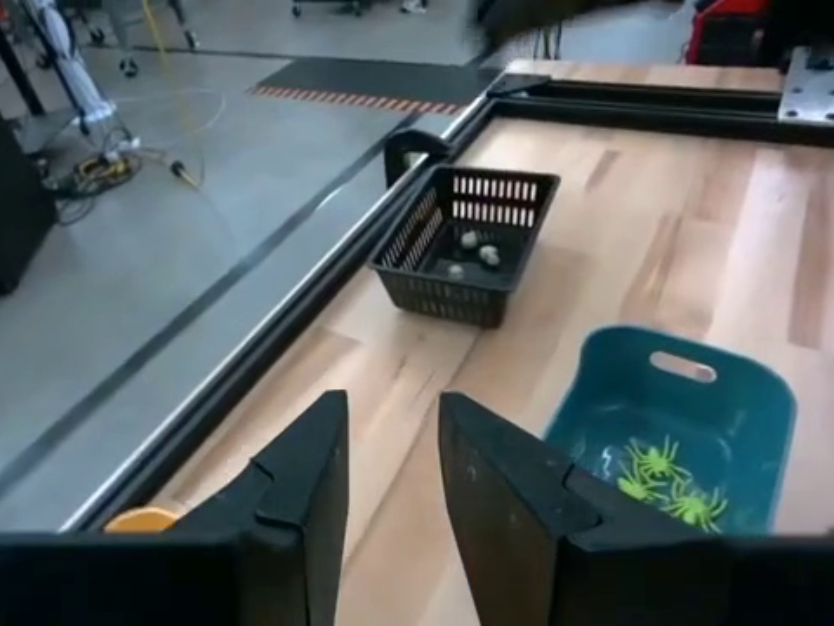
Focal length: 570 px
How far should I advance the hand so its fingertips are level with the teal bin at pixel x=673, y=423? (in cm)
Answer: 19.5 centimetres.
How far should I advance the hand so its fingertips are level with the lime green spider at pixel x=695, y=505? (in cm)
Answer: 14.8 centimetres.
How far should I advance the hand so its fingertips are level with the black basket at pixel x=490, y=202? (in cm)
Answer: 41.1 centimetres.
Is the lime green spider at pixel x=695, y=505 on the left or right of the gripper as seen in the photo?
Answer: Pretty sure it's right.
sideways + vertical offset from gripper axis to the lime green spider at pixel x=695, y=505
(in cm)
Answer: It's 17.6 centimetres to the right and 13.8 centimetres down in the gripper's frame.
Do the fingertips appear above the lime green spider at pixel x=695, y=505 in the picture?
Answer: Yes.
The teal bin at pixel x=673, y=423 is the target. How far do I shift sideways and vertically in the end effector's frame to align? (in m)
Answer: The in-plane displacement from the gripper axis to the teal bin at pixel x=673, y=423 amounts to 0.185 metres to the right and 0.117 metres down.
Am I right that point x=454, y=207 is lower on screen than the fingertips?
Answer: No.
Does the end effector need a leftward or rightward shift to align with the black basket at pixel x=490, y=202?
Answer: Right, as far as I can tell.
